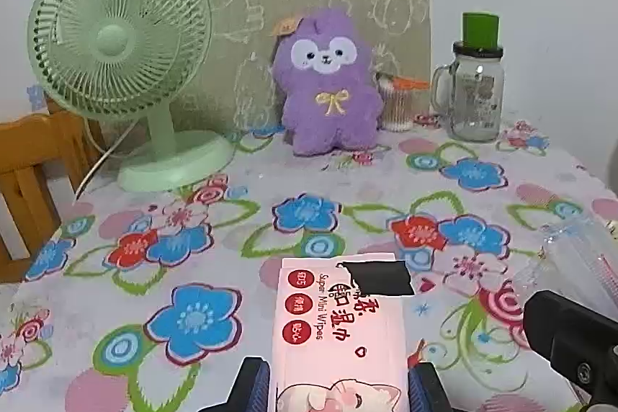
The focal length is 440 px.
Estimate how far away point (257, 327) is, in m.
0.34
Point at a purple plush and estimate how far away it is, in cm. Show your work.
Location: (331, 109)
Edge pixels: (282, 90), (370, 74)
Span in the image = sqrt((370 - 282)^2 + (90 - 74)^2) = 89 px
Real span: about 12.2 cm
Distance = focal length * real span / span in the image = 440 * 12.2 / 89 = 60.3 cm
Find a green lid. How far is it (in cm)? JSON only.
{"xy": [480, 27], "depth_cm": 51.7}
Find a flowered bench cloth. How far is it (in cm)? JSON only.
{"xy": [135, 317], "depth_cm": 35.2}
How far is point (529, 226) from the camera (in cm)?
42.6
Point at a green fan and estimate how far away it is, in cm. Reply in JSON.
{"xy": [119, 24], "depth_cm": 37.2}
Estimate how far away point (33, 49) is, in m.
0.37
